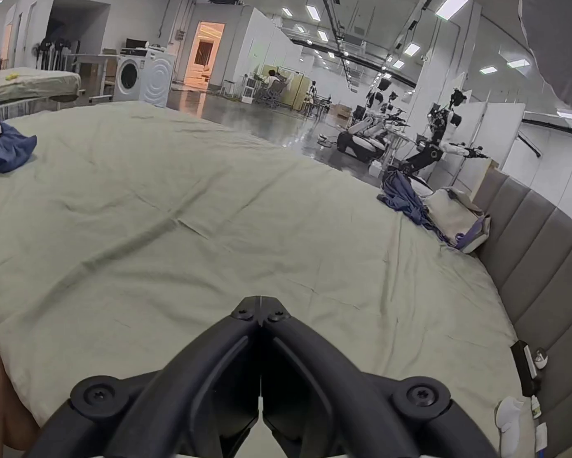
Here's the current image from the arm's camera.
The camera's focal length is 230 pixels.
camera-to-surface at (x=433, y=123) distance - 7.1 ft
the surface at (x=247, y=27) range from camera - 16.2 ft
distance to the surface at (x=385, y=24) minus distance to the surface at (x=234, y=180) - 14.5 ft
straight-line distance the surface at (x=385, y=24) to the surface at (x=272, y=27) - 12.0 ft
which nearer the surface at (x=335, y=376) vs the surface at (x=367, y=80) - the surface at (x=335, y=376)
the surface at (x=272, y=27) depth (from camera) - 17.7 ft
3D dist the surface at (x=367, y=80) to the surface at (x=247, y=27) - 12.9 ft
